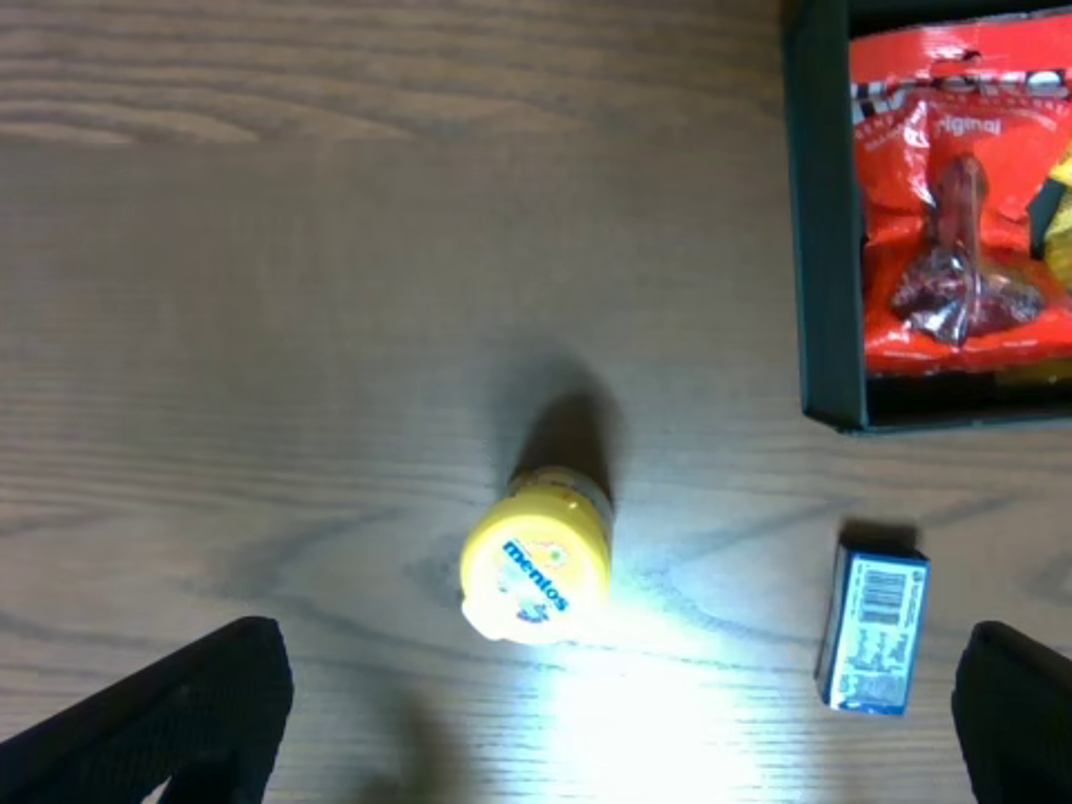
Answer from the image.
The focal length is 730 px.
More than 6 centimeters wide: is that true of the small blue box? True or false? false
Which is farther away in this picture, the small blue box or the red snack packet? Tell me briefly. It would be the small blue box.
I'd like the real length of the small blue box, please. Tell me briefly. 7.6 centimeters, roughly.
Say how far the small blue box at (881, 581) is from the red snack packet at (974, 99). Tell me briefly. Estimated: 21.0 centimeters.
